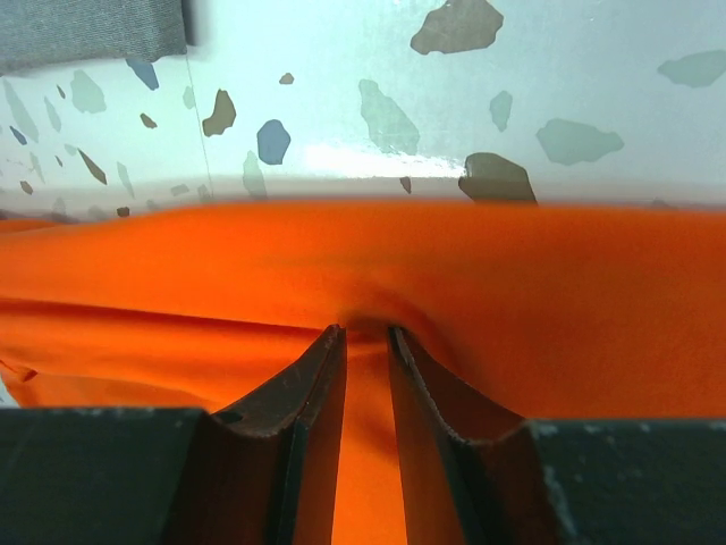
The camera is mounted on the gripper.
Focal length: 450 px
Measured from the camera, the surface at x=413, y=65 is one hundred six millimetres away.
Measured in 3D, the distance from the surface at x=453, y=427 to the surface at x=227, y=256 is one hundred six millimetres.
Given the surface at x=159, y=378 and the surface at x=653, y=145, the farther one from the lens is the surface at x=159, y=378.
